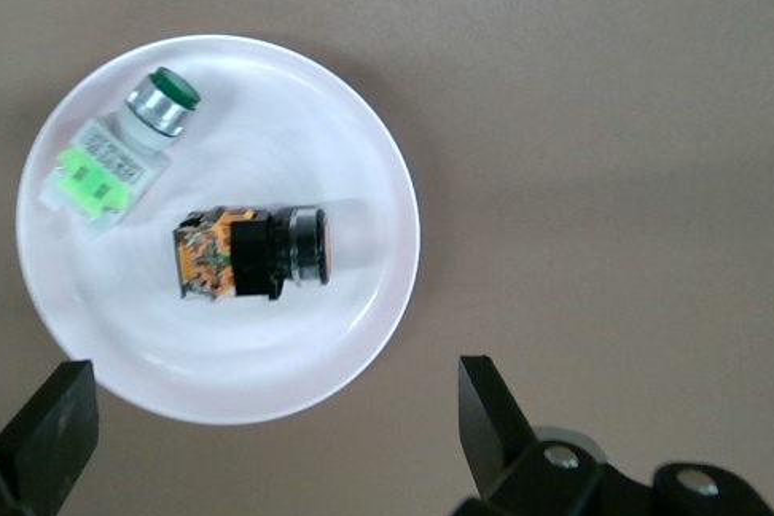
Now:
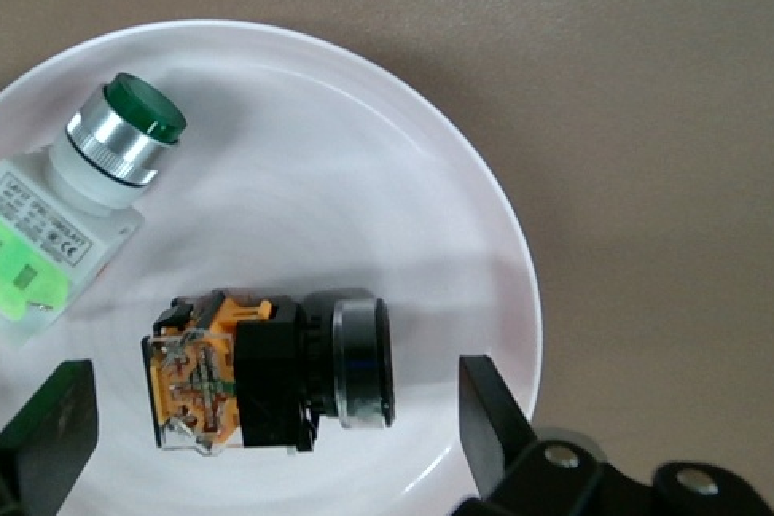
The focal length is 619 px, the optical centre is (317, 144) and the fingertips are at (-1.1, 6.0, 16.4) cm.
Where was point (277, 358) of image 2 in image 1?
[256, 240]
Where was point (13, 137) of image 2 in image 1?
[92, 106]
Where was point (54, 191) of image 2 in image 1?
[121, 138]
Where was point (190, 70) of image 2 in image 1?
[203, 65]
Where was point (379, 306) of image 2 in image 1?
[319, 213]
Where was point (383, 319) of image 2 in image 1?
[320, 220]
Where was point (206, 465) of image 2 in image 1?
[210, 314]
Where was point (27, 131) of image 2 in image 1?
[100, 102]
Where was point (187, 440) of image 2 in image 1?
[200, 293]
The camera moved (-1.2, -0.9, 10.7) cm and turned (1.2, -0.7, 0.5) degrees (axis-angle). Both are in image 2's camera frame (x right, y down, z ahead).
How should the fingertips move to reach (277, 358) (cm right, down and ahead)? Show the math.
Same point in image 1: (256, 240)
Lens distortion: small
Corrected for the turn = (256, 240) rotated by (-1.2, 0.7, -0.5) degrees = (264, 254)
Disparity in y = 254 − 358 = -104 px
Pixels from centre = 254 − 144 = 110 px
Depth = (focal length × move down − pixels from centre × move ahead) ÷ disparity = (619 × (-0.9) − 110 × 10.7) ÷ (-104) = (-557.1 − 1177) ÷ (-104) = -1734.1 ÷ (-104) = 16.7 cm
Right of the camera = (x − centre x) × depth ÷ focal length = (277 − 317) × 16.7 ÷ 619 = -1.1 cm
Down from the camera = (y − centre y) × depth ÷ focal length = (358 − 144) × 16.7 ÷ 619 = 5.8 cm
From the fingertips = (right, down, depth) − fingertips = (-1.1, 5.8, 16.7) − (-1.1, 6.0, 16.4) = (0.0, -0.2, 0.3) cm
Would the fingertips close on that exact spot? yes
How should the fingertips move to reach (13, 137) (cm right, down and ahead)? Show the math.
Same point in image 1: (92, 106)
Lens distortion: small
Corrected for the turn = (92, 106) rotated by (-1.2, 0.7, -0.5) degrees = (100, 121)
Disparity in x = 100 − 13 = 87 px
Pixels from centre = 100 − 317 = -217 px
Depth = (focal length × move right − pixels from centre × move ahead) ÷ disparity = (619 × (-1.2) − (-217) × 10.7) ÷ 87 = (-742.8 − (-2321.9)) ÷ 87 = 1579.1 ÷ 87 = 18.2 cm
Right of the camera = (x − centre x) × depth ÷ focal length = (13 − 317) × 18.2 ÷ 619 = -8.9 cm
Down from the camera = (y − centre y) × depth ÷ focal length = (137 − 144) × 18.2 ÷ 619 = -0.2 cm
From the fingertips = (right, down, depth) − fingertips = (-8.9, -0.2, 18.2) − (-1.1, 6.0, 16.4) = (-7.8, -6.2, 1.8) cm
Would the fingertips close on that exact spot? no
